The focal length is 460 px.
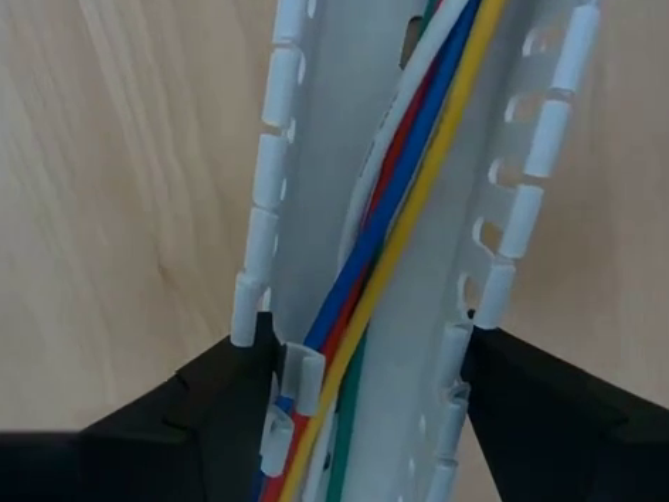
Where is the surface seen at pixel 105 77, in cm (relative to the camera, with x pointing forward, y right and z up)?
(11.8, -5.9, 4.5)

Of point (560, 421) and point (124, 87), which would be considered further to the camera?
point (124, 87)

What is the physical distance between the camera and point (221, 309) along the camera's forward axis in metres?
0.132

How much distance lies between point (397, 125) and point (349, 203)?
2.3cm

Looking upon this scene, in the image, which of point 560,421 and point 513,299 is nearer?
point 560,421

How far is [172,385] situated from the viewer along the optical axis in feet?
0.230

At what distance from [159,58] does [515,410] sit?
0.375 ft

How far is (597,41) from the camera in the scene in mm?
114

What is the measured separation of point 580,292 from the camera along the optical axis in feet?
0.418

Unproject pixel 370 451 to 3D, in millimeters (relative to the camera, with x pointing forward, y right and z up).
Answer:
(135, 11, -59)

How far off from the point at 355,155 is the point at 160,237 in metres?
0.058

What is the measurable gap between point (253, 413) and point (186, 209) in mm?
64

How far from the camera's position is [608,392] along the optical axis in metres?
0.069

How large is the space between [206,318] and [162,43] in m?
0.074

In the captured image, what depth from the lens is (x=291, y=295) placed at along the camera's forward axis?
12.4 centimetres

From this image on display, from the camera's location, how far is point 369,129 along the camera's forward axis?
0.392 feet

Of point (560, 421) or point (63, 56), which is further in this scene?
point (63, 56)

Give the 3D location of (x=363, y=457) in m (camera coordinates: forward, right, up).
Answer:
(0.135, 0.009, -0.061)

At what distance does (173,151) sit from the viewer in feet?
0.400

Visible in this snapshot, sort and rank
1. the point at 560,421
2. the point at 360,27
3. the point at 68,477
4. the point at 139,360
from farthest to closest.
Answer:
the point at 139,360 → the point at 360,27 → the point at 560,421 → the point at 68,477

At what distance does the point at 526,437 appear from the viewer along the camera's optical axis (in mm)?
76

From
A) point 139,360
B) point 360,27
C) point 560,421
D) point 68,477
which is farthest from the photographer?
point 139,360

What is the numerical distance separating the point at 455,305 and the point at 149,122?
92 millimetres
